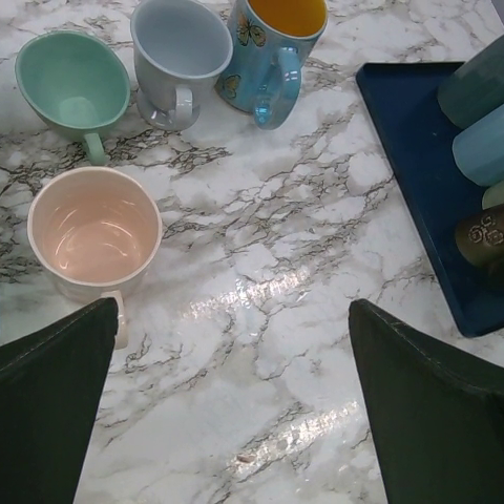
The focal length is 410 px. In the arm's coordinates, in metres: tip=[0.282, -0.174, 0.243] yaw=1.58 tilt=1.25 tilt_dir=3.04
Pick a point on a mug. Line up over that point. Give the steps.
Mug: at (72, 79)
Spot straight below the gripper: (157, 366)
Offset right in the picture ≈ -0.101 m
Offset up in the picture ≈ 0.250 m
Picture right, in the arm's axes = (cos(yaw), sin(yaw)) = (cos(1.58), sin(1.58)) = (-0.009, 1.000)
Picture up, in the arm's axes = (-sin(yaw), cos(yaw)) = (-1.000, -0.009)
Move = offset right × picture right + offset up × picture up = -0.101 × (-0.009, 1.000) + 0.250 × (-1.000, -0.009) = (-0.249, -0.103) m
New position = tip + move = (0.282, -0.174) + (-0.249, -0.103) = (0.033, -0.277) m
Length of the move = √((-0.249)² + (-0.103)²) = 0.269 m
Lined up already (within 0.02 m)? 0.269 ≥ 0.02, so no
